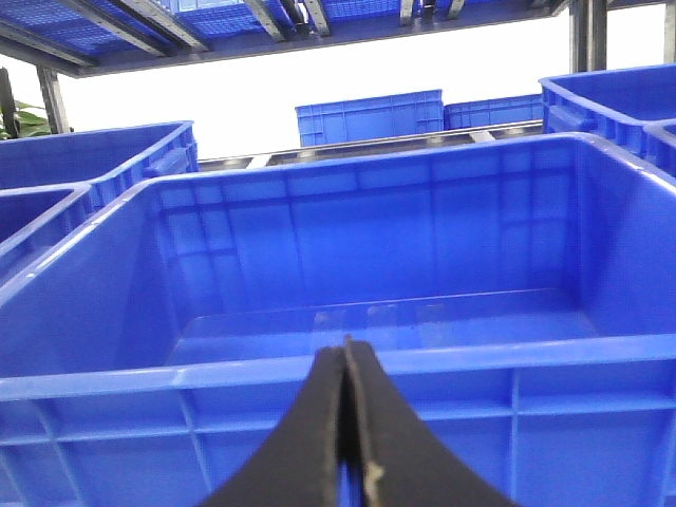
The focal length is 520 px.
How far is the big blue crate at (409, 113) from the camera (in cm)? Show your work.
Physical size ≈ 42.7 cm
Edge pixels: (299, 127), (443, 110)
Apparent size = sqrt((443 - 299)^2 + (127 - 110)^2) = 145 px
Distance = focal length * physical size / apparent size = 520 * 42.7 / 145 = 153.1 cm
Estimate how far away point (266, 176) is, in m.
0.504
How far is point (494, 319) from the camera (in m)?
0.503
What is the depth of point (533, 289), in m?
0.537
